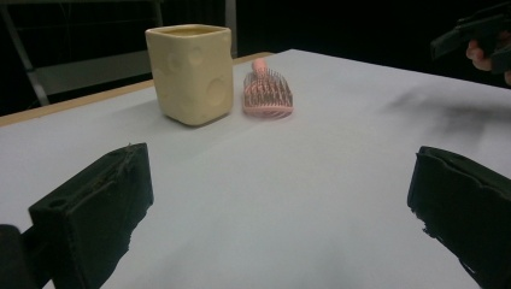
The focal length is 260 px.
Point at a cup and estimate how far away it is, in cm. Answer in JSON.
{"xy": [192, 72], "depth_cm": 29.2}
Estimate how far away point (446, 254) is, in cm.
18.1
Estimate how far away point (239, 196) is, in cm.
22.8
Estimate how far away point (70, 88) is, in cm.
151.3
